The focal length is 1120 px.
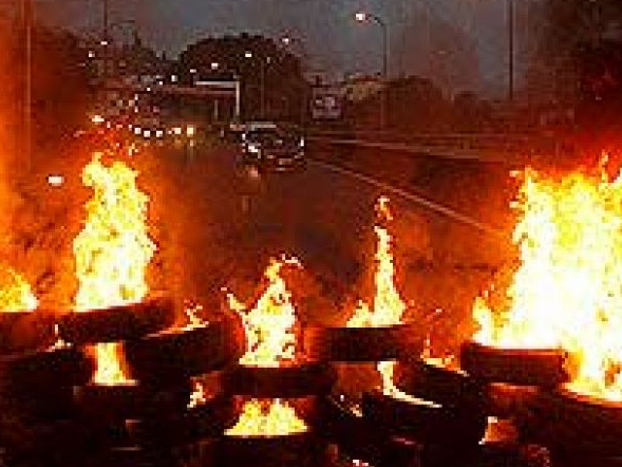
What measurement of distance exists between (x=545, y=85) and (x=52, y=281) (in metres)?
44.6

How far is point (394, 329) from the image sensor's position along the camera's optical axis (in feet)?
25.0

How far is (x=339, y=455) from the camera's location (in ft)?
24.4

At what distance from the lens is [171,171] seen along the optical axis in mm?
46042

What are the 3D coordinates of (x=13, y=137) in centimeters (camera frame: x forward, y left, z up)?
(3581, 959, 307)

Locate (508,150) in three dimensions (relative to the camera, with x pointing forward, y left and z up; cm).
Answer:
(4343, -763, 321)

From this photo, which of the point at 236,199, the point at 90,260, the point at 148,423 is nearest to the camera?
the point at 148,423

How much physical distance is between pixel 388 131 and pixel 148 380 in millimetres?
63468

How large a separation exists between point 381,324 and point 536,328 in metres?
1.41

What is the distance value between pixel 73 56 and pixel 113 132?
62.6 feet

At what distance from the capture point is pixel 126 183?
9478 millimetres

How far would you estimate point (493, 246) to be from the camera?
19.4m

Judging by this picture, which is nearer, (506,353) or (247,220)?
(506,353)

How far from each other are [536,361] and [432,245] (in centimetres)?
1312

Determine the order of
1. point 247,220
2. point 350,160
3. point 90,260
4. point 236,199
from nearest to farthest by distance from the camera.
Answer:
point 90,260
point 247,220
point 236,199
point 350,160

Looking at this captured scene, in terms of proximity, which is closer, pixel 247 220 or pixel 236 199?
pixel 247 220

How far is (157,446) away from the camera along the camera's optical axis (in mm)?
7069

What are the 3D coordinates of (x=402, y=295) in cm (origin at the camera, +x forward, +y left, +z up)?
(1356, -111, -75)

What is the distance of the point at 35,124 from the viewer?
43315 millimetres

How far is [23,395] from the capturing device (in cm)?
716

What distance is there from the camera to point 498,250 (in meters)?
18.7

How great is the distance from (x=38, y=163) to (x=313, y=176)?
1105 cm

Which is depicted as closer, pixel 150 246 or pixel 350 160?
pixel 150 246
